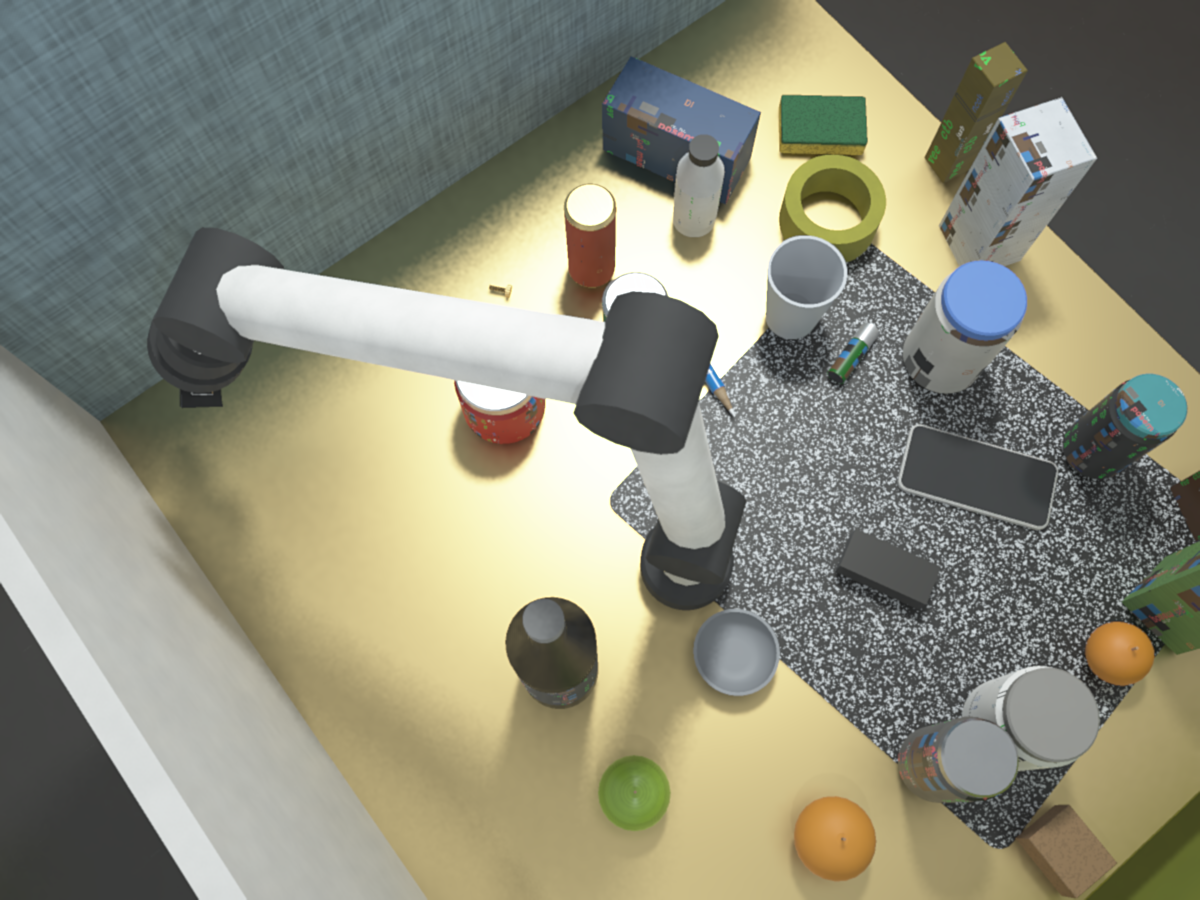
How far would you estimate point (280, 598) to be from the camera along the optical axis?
1125 mm

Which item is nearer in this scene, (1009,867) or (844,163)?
(1009,867)

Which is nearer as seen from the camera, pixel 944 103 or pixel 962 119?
pixel 962 119

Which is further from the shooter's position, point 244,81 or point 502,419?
point 502,419

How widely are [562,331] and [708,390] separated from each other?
20.50 inches

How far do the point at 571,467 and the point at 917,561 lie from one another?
1.183 feet

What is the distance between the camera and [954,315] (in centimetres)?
105.1

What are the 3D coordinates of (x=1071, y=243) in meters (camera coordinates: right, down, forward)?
(0.874, -0.383, 2.072)

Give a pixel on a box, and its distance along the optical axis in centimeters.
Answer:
(1016,184), 106.5 centimeters

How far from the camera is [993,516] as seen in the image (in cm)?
113.9

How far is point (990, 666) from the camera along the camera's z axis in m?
1.098

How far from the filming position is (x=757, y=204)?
126.0 centimetres

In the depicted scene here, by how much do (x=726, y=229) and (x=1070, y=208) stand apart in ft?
3.745

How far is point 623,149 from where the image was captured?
1.260 meters

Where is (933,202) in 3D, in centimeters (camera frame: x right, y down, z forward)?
(37.6, -27.9, 126.0)

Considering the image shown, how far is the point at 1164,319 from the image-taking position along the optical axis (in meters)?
2.023

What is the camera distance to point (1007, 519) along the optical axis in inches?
44.74

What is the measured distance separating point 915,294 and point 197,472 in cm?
79.1

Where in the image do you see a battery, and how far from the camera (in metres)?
(853, 353), 1.179 metres
